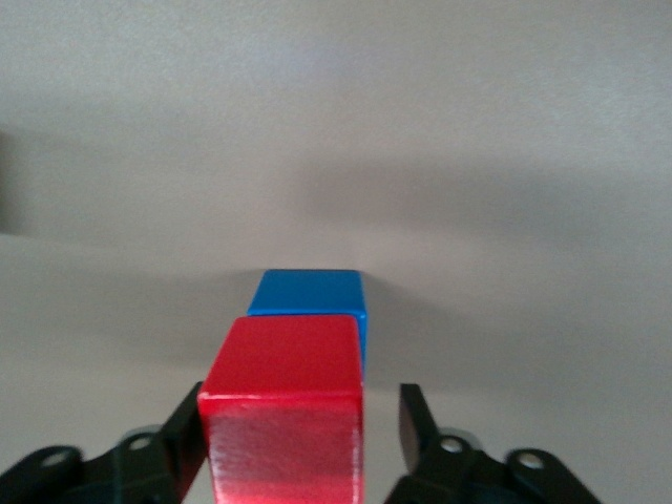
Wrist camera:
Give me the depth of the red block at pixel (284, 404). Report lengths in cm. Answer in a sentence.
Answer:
The z-distance from the camera to the red block at pixel (284, 404) is 11.8 cm.
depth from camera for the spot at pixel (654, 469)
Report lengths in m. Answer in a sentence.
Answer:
The range from the camera to the spot at pixel (654, 469) is 0.247 m.
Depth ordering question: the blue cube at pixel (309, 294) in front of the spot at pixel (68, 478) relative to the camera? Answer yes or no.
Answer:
no
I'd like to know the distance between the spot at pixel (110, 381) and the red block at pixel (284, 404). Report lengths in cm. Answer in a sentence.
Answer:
The estimated distance from the red block at pixel (284, 404) to the spot at pixel (110, 381) is 16.3 cm.
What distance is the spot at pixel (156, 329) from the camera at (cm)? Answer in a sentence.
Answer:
In camera coordinates, the spot at pixel (156, 329) has a depth of 21.9 cm.
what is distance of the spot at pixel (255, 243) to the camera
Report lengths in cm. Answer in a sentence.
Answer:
Relative to the camera, the spot at pixel (255, 243) sits at a depth of 20.3 cm.
